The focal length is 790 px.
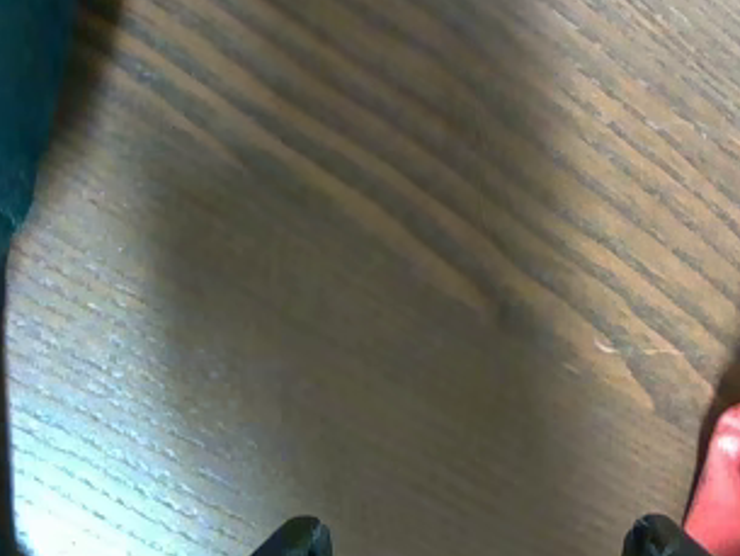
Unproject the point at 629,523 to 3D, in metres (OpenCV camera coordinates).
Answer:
(0.078, 0.073, 0.227)

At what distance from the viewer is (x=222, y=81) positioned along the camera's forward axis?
0.206 m

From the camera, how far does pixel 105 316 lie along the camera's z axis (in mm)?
195

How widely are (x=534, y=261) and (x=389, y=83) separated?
64 millimetres

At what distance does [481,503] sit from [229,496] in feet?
0.221

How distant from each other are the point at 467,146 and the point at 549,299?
0.164ft

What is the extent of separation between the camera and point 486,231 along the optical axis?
0.727 ft

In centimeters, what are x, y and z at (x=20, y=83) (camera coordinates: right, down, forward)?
(-6.3, -3.6, 15.5)

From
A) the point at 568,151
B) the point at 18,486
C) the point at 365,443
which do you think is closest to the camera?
the point at 18,486

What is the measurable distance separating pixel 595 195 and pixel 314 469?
11.3cm

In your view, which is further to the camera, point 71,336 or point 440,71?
point 440,71

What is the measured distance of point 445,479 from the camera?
0.214 m

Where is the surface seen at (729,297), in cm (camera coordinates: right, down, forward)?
(11.6, 0.6, 24.1)

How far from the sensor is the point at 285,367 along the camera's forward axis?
8.07 inches

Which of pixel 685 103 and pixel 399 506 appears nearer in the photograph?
pixel 399 506

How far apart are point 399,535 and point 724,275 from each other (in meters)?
0.130

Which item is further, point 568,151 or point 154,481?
point 568,151

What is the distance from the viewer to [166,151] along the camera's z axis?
201mm

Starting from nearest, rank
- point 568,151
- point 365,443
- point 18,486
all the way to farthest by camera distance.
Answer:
point 18,486
point 365,443
point 568,151

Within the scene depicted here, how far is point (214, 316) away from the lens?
0.661 feet

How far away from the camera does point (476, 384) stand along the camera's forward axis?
0.218 metres

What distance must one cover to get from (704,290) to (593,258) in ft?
0.137

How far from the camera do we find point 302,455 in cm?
20.4
